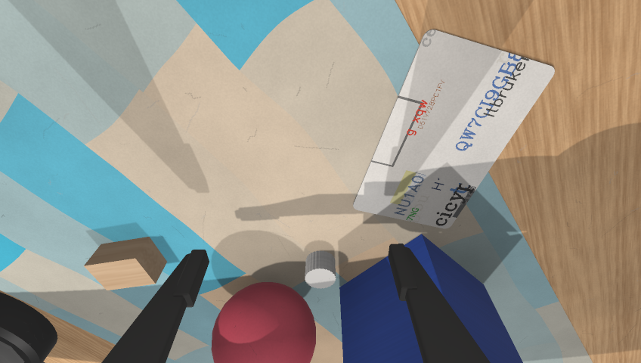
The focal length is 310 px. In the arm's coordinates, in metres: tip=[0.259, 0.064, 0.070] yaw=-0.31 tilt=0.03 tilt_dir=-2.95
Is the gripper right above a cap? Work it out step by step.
Cap: at (320, 269)
Where the gripper would land: (301, 215)
Error right in the image: about 0.010 m
Error up in the image: about -0.027 m
Image right, in the arm's axes = (cos(yaw), sin(yaw)) = (cos(-0.31), sin(-0.31)) = (0.952, -0.305)
Image up, in the arm's axes = (-sin(yaw), cos(yaw)) = (0.305, 0.952)
Move = error right * image right + error up * image up = 0.010 * (0.952, -0.305) + (-0.027) * (0.305, 0.952) = (0.001, -0.029) m
New position = tip + move = (0.259, 0.064) + (0.001, -0.029) = (0.260, 0.035) m
Distance to move = sqrt(0.001^2 + (-0.029)^2) = 0.029 m
Lined up (within 0.02 m)? 0.029 >= 0.02, so no
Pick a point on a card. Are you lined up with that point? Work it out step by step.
Card: at (448, 128)
Where the gripper would land: (301, 215)
Error right in the image: about 0.066 m
Error up in the image: about 0.047 m
Image right, in the arm's axes = (cos(yaw), sin(yaw)) = (cos(-0.31), sin(-0.31)) = (0.952, -0.305)
Image up, in the arm's axes = (-sin(yaw), cos(yaw)) = (0.305, 0.952)
Move = error right * image right + error up * image up = 0.066 * (0.952, -0.305) + 0.047 * (0.305, 0.952) = (0.077, 0.025) m
New position = tip + move = (0.259, 0.064) + (0.077, 0.025) = (0.336, 0.089) m
Distance to move = sqrt(0.077^2 + 0.025^2) = 0.081 m
Lined up (within 0.02 m)? 0.081 >= 0.02, so no
